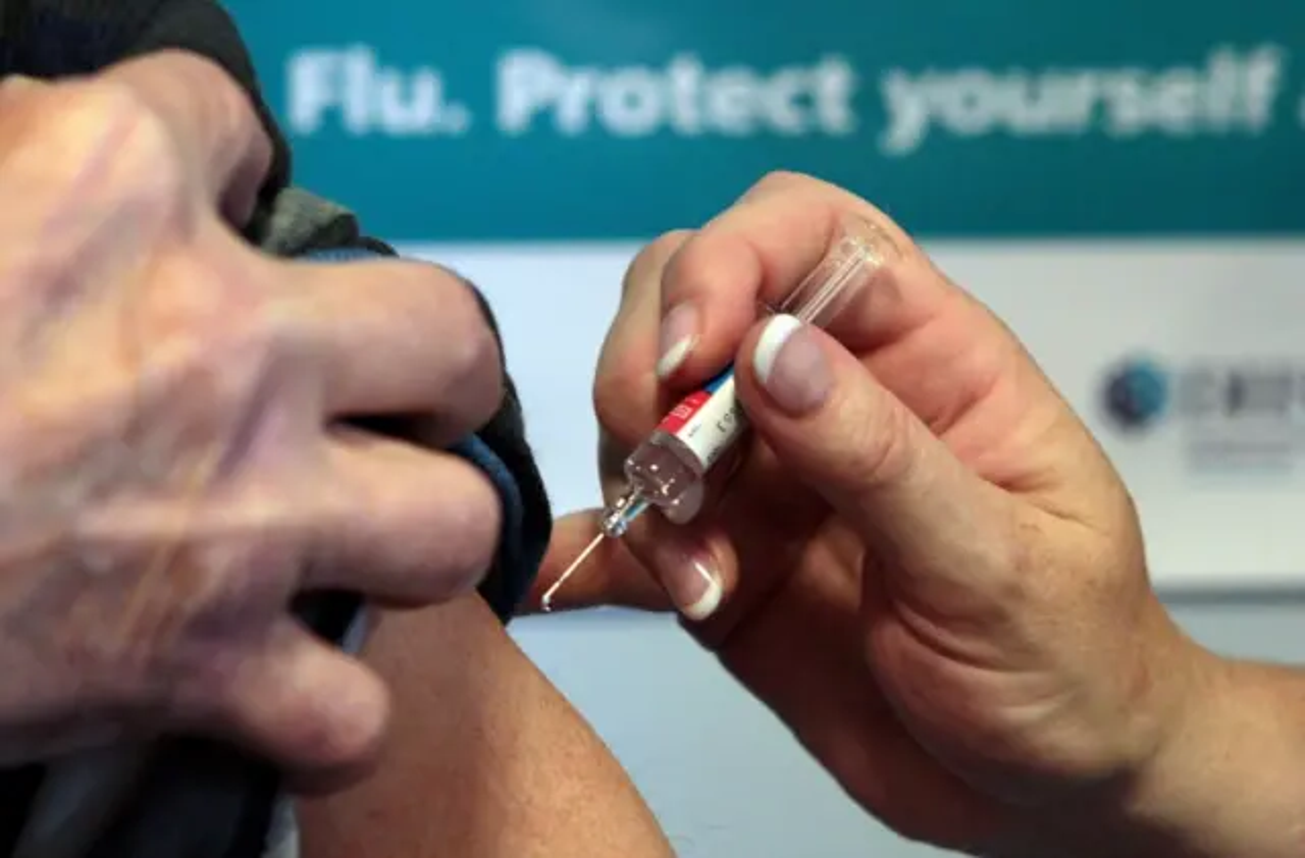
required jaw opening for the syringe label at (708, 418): 0.015 m
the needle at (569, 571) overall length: 0.018 m
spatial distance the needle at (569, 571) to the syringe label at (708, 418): 0.046 m
